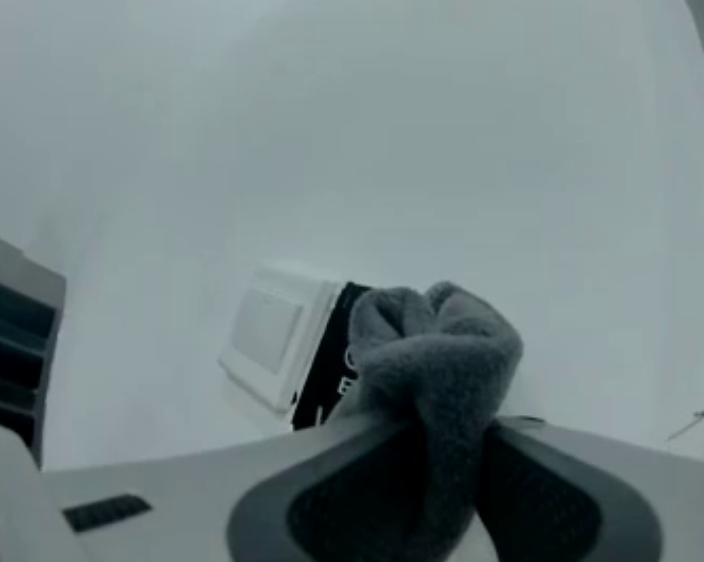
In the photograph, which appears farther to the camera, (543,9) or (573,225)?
(543,9)

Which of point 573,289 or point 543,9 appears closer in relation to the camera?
point 573,289

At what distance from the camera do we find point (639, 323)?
0.266 ft

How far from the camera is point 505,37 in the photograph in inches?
7.20

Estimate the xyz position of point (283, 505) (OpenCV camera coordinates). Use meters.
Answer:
(-0.015, 0.043, 0.058)

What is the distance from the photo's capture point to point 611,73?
0.375 feet

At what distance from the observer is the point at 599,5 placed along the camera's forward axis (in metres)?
0.133

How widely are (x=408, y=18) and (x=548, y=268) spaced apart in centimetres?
35.9

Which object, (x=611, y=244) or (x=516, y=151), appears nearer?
(x=611, y=244)

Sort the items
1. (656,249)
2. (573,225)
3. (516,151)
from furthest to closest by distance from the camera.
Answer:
(516,151) → (573,225) → (656,249)

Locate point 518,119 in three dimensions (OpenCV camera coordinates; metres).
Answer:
(0.090, -0.092, 0.148)

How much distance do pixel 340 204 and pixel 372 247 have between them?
5.4 cm

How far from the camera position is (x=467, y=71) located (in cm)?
19.3

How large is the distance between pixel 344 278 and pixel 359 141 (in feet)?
0.399

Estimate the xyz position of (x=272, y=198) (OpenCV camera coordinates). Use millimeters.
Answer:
(-75, -75, 297)

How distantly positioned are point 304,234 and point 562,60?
0.705 feet

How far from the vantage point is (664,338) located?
7.3 cm

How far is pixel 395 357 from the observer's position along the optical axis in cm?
9.3

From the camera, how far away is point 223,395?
9.21 inches

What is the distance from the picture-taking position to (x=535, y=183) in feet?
0.420

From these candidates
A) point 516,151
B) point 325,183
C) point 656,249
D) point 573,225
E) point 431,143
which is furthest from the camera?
point 325,183

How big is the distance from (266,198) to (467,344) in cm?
26.5

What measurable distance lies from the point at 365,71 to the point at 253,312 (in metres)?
0.260
